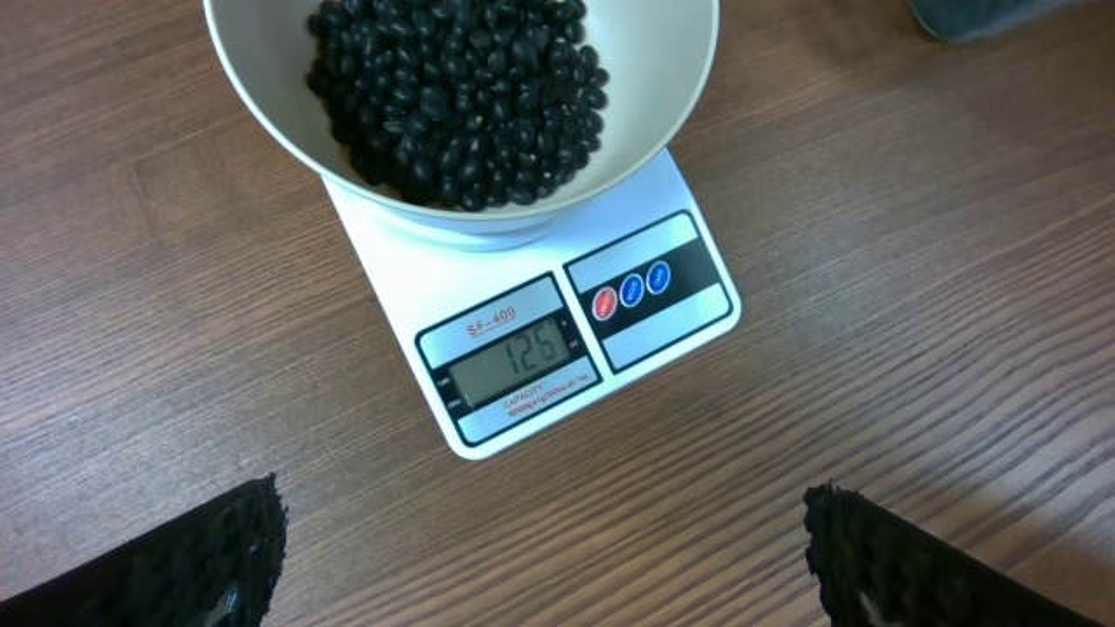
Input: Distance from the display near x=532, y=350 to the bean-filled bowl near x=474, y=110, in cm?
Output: Approximately 10.6 cm.
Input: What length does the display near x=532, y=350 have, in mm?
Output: Approximately 52 mm.
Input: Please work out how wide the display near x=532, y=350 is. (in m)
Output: Approximately 0.020 m.
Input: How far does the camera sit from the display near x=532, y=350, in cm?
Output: Approximately 25.6 cm.
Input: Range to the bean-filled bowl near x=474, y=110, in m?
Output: Approximately 0.236 m.
